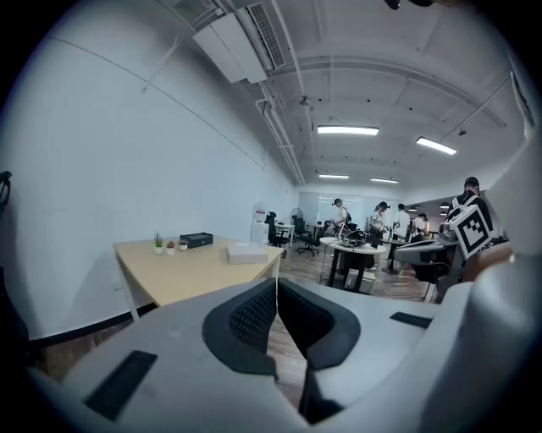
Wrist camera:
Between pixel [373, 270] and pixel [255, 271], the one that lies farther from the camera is pixel [373, 270].
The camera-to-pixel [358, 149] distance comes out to 3.76 m.
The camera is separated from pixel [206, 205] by 1.47 m.
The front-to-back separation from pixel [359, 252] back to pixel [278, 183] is 2.74 m.
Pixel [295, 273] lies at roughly 2.20 m from the camera.
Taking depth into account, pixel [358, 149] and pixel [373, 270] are 3.96 m apart.
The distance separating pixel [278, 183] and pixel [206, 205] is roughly 2.86 m.
